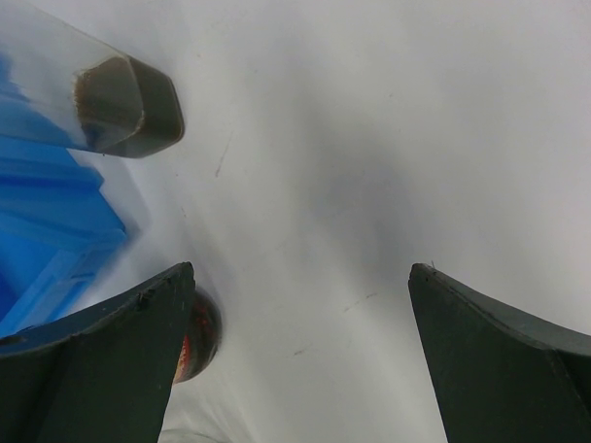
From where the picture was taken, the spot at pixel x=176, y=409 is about 0.28 metres away.
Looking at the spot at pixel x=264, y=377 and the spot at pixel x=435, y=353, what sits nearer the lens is the spot at pixel x=435, y=353.
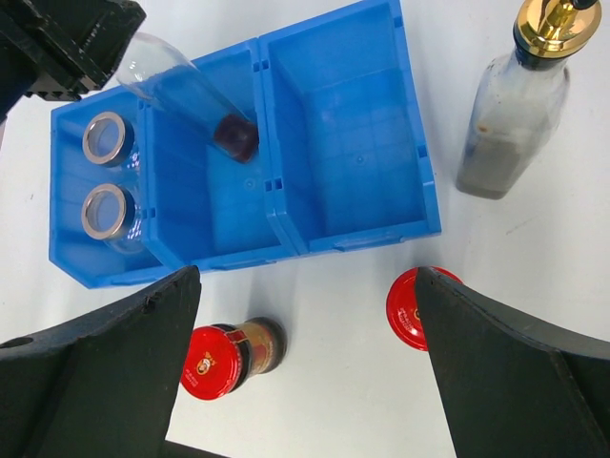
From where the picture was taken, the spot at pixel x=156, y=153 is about 0.43 metres away.
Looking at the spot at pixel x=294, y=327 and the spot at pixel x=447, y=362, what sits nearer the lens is the spot at pixel x=447, y=362.
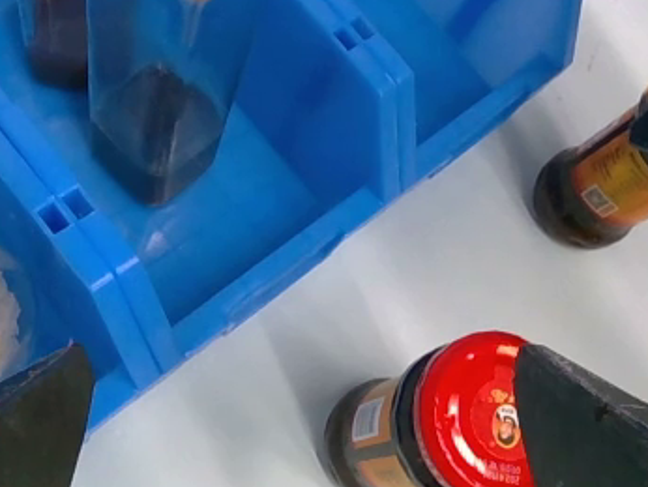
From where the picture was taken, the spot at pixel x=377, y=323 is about 0.41 metres away.
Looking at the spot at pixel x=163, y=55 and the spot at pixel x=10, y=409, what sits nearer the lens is the spot at pixel x=10, y=409.
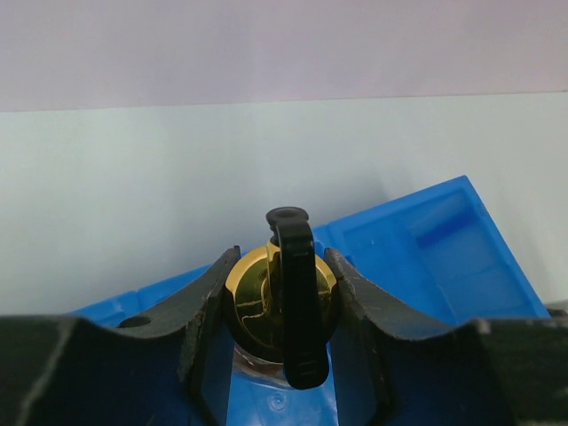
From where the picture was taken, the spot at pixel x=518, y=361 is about 0.03 metres away.
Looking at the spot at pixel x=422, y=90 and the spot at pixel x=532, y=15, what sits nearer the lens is the spot at pixel x=532, y=15.
